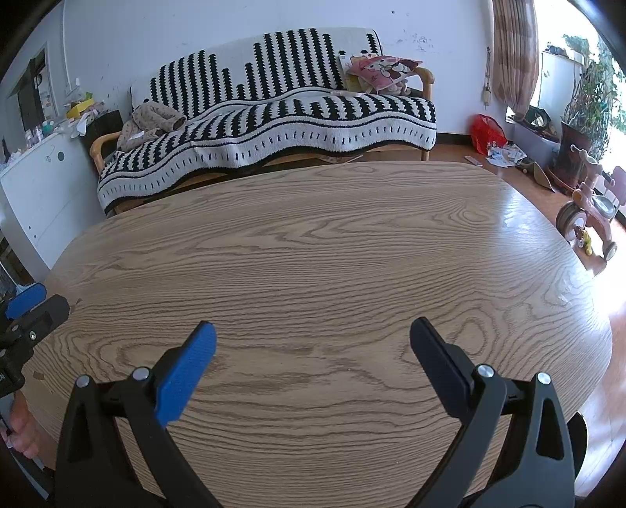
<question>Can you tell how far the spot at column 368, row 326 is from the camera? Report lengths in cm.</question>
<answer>21 centimeters.</answer>
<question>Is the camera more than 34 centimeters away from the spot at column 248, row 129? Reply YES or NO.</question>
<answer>YES.</answer>
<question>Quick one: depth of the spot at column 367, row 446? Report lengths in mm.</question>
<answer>135 millimeters.</answer>
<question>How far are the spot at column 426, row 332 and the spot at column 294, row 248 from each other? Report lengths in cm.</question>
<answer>22 centimeters.</answer>
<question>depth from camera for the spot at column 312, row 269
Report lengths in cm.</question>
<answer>27 centimeters.</answer>
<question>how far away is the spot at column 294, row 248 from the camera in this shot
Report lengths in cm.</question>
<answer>29 centimeters.</answer>
